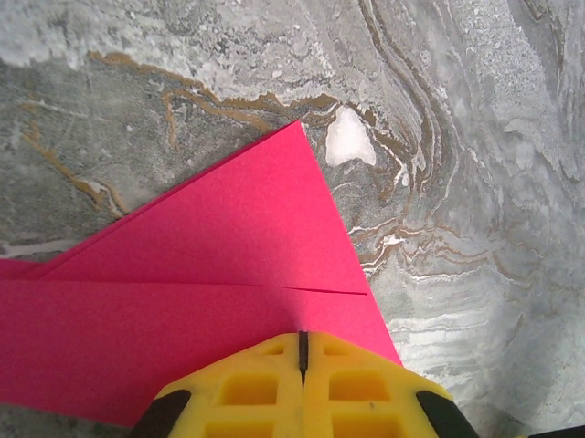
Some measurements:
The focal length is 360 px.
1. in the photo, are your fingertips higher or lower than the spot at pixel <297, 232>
Lower.
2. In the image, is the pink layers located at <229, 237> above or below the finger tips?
Above.
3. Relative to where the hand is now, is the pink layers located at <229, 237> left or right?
Left.
